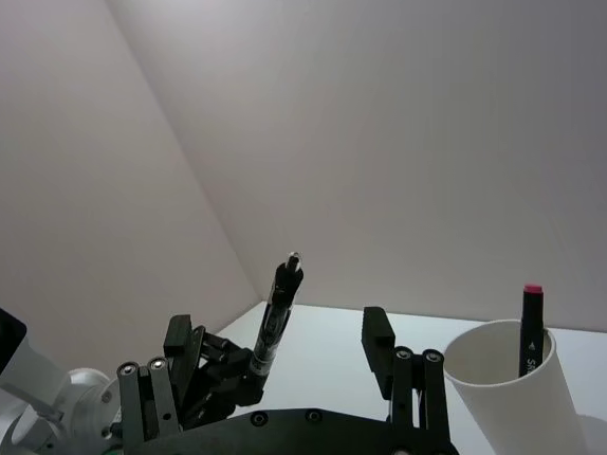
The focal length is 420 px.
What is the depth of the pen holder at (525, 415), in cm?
30.7
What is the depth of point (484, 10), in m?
0.40
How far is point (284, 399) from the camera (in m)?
0.64
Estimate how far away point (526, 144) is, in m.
0.43
